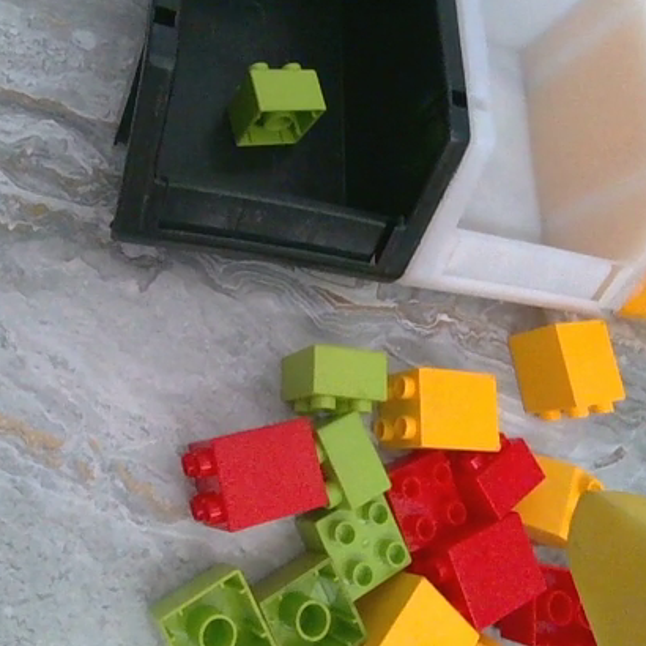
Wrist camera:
**Question:** To get to the white bin at pixel (571, 189), must the small red plastic brick at pixel (256, 475) move right or left in the picture?
**Answer:** Right

**Question:** Does the small red plastic brick at pixel (256, 475) have a width above 2 cm? Return a boolean.
**Answer:** True

**Question:** In the camera image, is the white bin at pixel (571, 189) up or down from the small red plastic brick at pixel (256, 475)?
**Answer:** Up

